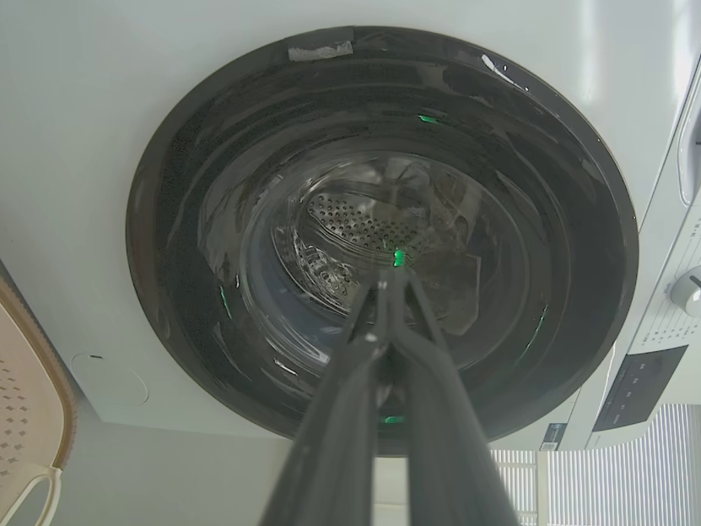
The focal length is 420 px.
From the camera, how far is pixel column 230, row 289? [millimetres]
roughly 476 mm
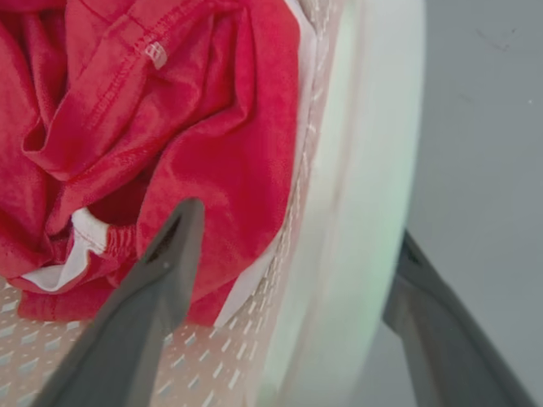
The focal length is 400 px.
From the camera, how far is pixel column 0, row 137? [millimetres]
roughly 189 mm
